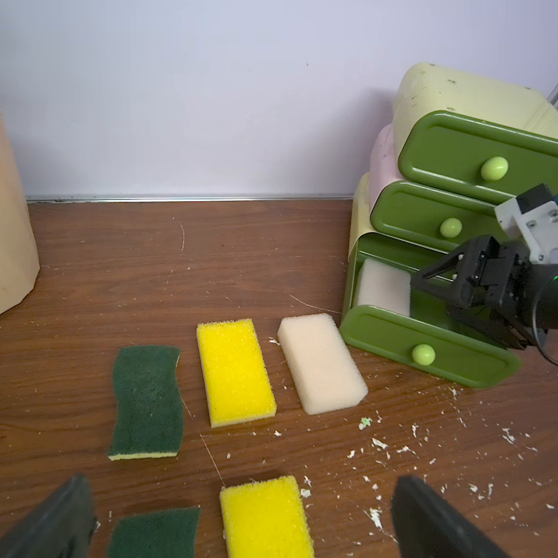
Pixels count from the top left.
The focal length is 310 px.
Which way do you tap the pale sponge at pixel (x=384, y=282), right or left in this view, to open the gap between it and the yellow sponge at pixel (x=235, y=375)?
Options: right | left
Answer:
right
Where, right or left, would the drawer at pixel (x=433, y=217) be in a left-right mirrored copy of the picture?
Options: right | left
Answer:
left
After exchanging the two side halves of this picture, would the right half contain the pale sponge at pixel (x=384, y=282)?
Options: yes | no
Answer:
no
